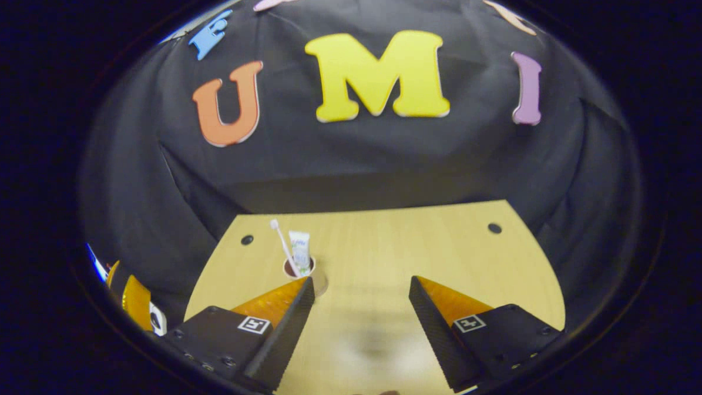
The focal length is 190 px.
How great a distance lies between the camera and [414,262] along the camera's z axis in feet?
1.382

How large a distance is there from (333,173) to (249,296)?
43.0cm

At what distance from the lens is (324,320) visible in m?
0.322

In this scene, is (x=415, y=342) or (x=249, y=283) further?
(x=249, y=283)

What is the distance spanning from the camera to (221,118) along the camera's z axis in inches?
16.91

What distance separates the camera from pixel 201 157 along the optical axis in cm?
50.3

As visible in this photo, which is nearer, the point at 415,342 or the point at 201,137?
the point at 415,342

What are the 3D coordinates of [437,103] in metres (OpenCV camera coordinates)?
(0.192, -0.247, 0.363)

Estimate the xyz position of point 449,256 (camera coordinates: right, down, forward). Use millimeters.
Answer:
(245, 160, 414)

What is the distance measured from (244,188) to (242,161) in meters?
0.112

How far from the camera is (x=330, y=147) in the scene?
0.461 meters

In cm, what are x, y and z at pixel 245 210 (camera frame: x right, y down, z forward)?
(-39.8, 4.5, 65.6)

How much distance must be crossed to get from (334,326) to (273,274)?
229mm

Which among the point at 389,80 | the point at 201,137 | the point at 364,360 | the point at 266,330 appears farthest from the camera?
the point at 201,137

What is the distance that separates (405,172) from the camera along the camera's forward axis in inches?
19.18

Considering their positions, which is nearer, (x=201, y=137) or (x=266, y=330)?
(x=266, y=330)

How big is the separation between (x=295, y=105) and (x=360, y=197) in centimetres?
33.6

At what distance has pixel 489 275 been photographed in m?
0.342

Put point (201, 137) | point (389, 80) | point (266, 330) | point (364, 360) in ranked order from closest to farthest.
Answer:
point (266, 330) < point (364, 360) < point (389, 80) < point (201, 137)

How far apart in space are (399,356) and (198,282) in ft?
2.162

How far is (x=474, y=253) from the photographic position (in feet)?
1.327

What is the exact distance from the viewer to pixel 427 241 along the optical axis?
46.8 cm

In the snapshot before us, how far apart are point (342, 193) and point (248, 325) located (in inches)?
19.53
